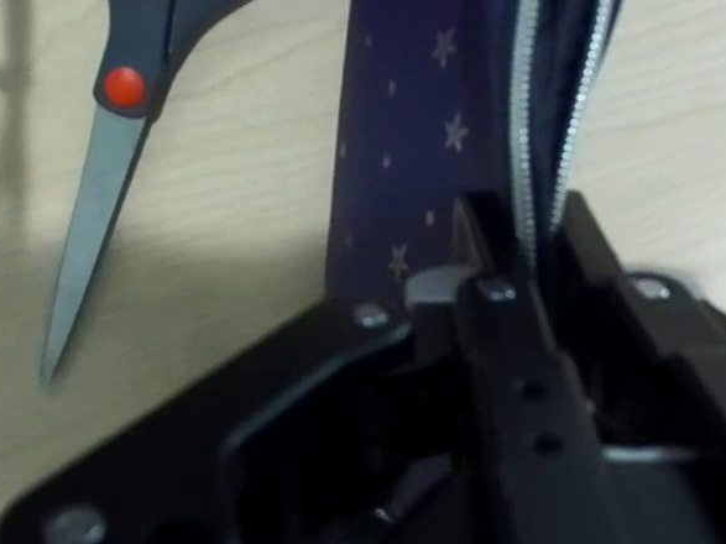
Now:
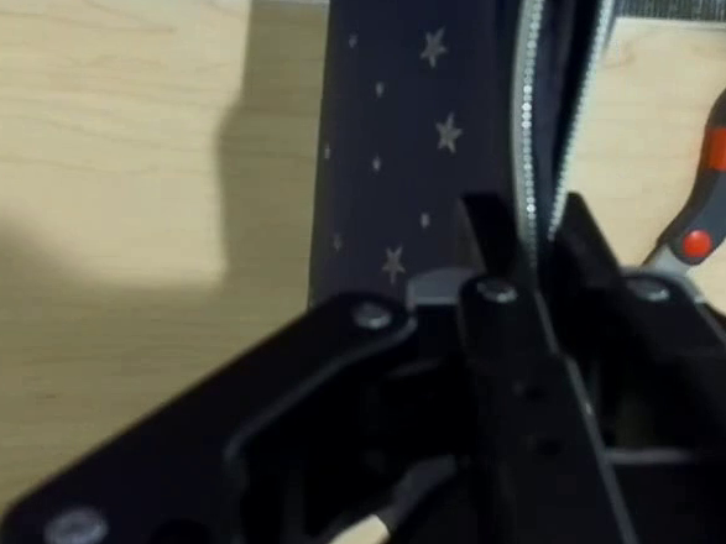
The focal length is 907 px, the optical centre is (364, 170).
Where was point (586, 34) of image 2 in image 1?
moved
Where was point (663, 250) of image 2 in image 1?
[105, 110]
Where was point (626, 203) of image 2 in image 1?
[36, 65]
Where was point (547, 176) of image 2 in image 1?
moved
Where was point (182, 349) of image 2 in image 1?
out of view
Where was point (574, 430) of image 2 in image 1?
on the gripper
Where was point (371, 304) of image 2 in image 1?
on the gripper
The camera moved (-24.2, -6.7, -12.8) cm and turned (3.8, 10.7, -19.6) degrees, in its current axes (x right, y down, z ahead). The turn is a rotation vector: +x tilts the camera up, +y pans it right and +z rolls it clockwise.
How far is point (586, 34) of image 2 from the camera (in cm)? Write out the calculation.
In image 1: it moved, so can't triangulate
Estimated depth ≈ 15.9 cm
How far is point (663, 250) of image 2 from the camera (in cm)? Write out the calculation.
In image 1: (105, 110)
Lens distortion: small
Without the rotation = (105, 110) rotated by (-3.8, -10.7, 19.6) degrees = (-57, 48)
Disparity in x = -57 − 663 = -720 px
Pixels from centre = -57 − 364 = -421 px
Depth = (focal length × move right − pixels from centre × move ahead) / disparity = (907 × (-24.2) − (-421) × (-12.8)) / (-720) = (-21949.4 − 5388.8) / (-720) = -27338.2 / (-720) = 38.0 cm
